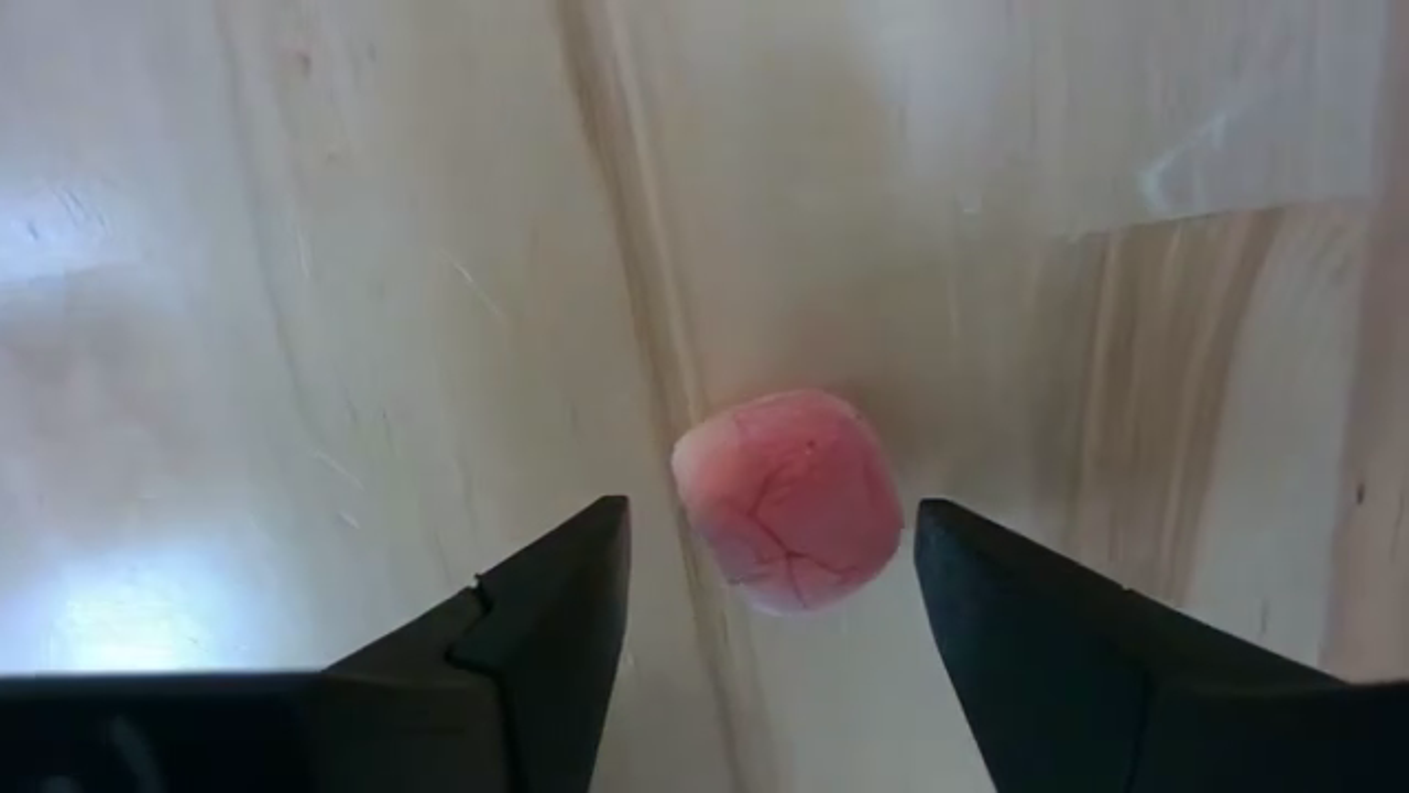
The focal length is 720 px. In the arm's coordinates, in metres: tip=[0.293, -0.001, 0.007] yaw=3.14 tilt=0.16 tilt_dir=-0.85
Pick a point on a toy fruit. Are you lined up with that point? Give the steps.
Toy fruit: pixel (787, 501)
Where the gripper would land: (776, 527)
Error right in the image ~ 0.001 m
Error up in the image ~ 0.011 m
Image right, in the arm's axes = (cos(yaw), sin(yaw)) = (cos(3.14), sin(3.14)) = (-1.000, 0.002)
Image up, in the arm's axes = (-sin(yaw), cos(yaw)) = (-0.002, -1.000)
Move = error right * image right + error up * image up = 0.001 * (-1.000, 0.002) + 0.011 * (-0.002, -1.000) = (-0.001, -0.011) m
New position = tip + move = (0.293, -0.001) + (-0.001, -0.011) = (0.292, -0.012) m
Distance to move = sqrt((-0.001)**2 + (-0.011)**2) = 0.011 m
Lined up (within 0.02 m)? 0.011 < 0.02, so yes
